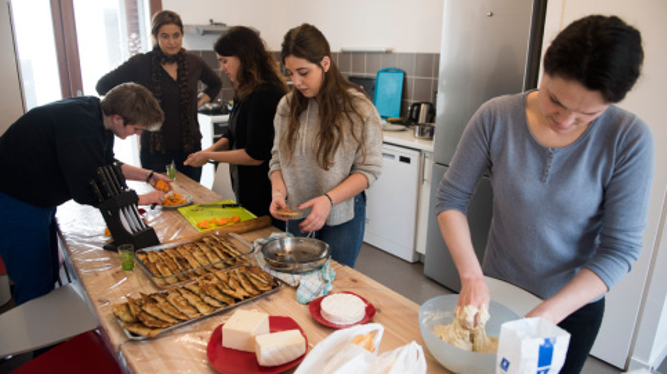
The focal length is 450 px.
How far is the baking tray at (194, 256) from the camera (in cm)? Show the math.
Opposite edges: (144, 271), (252, 244)
Actual size parallel to the image plane ≈ 35.9 cm
Size in the image = √((252 - 144)² + (271 - 244)²) = 111 px
Distance = focal length · actual size / size in the image = 450 · 35.9 / 111 = 145.5 cm
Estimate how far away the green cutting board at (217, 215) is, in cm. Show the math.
Opposite edges: (177, 209), (257, 216)
Actual size parallel to the image plane ≈ 35.5 cm
Size in the image = √((257 - 177)² + (216 - 209)²) = 80 px
Distance = focal length · actual size / size in the image = 450 · 35.5 / 80 = 199.7 cm
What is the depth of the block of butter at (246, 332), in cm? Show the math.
Opposite edges: (221, 330), (269, 330)
Actual size parallel to the image plane ≈ 11.1 cm
Size in the image = 269 - 221 = 48 px
Distance = focal length · actual size / size in the image = 450 · 11.1 / 48 = 104.1 cm
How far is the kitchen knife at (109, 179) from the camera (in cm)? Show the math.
Opposite edges: (106, 165), (113, 196)
Actual size parallel to the image plane ≈ 11.1 cm
Size in the image = √((113 - 106)² + (196 - 165)²) = 32 px
Distance = focal length · actual size / size in the image = 450 · 11.1 / 32 = 156.1 cm
